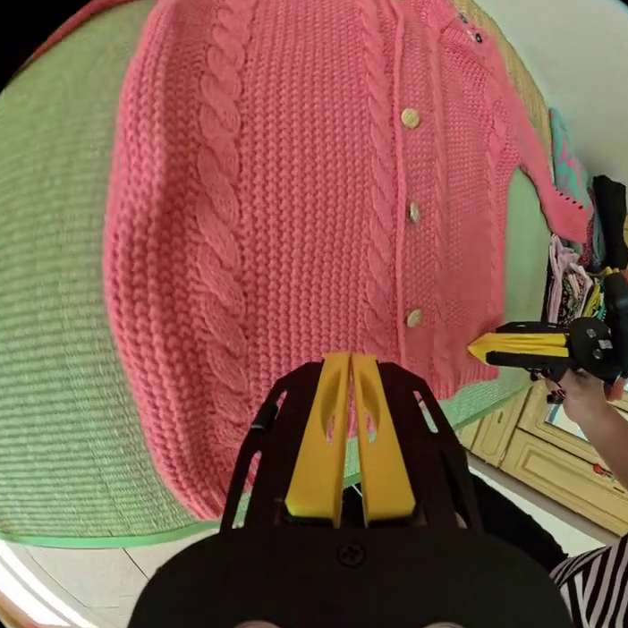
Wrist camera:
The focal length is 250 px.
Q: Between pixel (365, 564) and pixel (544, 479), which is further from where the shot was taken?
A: pixel (544, 479)
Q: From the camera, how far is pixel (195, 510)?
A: 13.2 cm
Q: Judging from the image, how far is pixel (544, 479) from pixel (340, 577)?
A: 158.6 cm
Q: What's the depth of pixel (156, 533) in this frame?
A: 12.5 cm
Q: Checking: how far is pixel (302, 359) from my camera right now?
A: 16.2 cm
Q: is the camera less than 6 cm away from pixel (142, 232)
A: no
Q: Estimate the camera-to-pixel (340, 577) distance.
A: 3.2 cm
